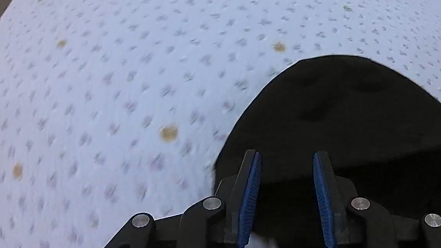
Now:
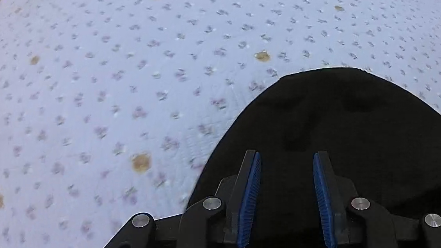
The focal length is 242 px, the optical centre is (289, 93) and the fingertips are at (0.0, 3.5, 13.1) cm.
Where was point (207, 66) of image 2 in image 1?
[229, 54]
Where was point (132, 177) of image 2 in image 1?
[159, 146]
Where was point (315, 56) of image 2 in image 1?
[326, 49]
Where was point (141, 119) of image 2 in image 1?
[169, 96]
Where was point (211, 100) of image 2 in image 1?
[234, 82]
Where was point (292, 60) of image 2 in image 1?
[305, 52]
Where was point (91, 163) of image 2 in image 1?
[118, 134]
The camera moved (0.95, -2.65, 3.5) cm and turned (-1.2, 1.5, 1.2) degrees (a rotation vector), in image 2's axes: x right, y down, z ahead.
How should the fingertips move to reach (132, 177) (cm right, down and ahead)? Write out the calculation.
In image 1: (159, 146)
Lens distortion: too large to triangulate
Depth by eye ≈ 18.6 cm
Right of the camera ≈ -15.2 cm
Down from the camera ≈ 8.1 cm
Offset = (right, down, depth) - fingertips = (-15.2, 8.1, 18.6) - (0.0, 3.5, 13.1) = (-15.2, 4.6, 5.5) cm
Between the fingers? no
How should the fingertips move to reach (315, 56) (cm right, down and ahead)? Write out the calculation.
In image 1: (326, 49)
Lens distortion: small
Without the rotation = (326, 49) rotated by (1.2, -1.5, -1.2) degrees = (319, 43)
Disparity in y = 43 - 56 = -13 px
Pixels from centre = 43 - 93 = -50 px
Depth = (focal length · move down - pixels from centre · move ahead) / disparity = (242 · (-2.65) - (-50) · 3.5) / (-13) = (-641.3 - (-175)) / (-13) = -466.3 / (-13) = 35.9 cm
Right of the camera = (x - centre x) · depth / focal length = (315 - 289) · 35.9 / 242 = 3.9 cm
Down from the camera = (y - centre y) · depth / focal length = (56 - 93) · 35.9 / 242 = -5.5 cm
Offset = (right, down, depth) - fingertips = (3.9, -5.5, 35.9) - (0.0, 3.5, 13.1) = (3.9, -9.0, 22.8) cm
Between the fingers? no
